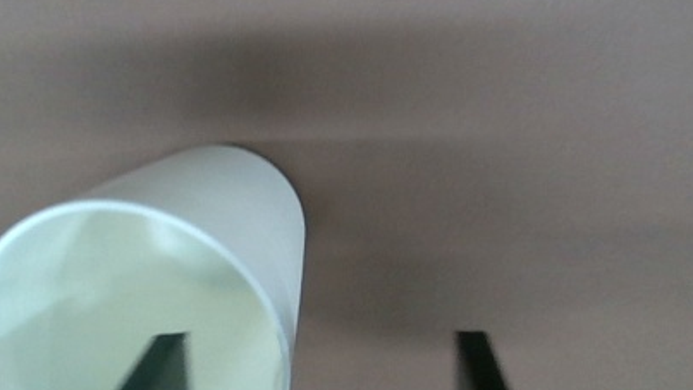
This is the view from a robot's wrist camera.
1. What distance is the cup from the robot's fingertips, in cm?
7.1 cm
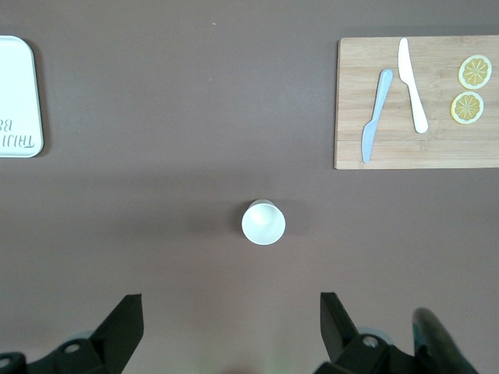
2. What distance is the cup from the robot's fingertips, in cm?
40.0 cm
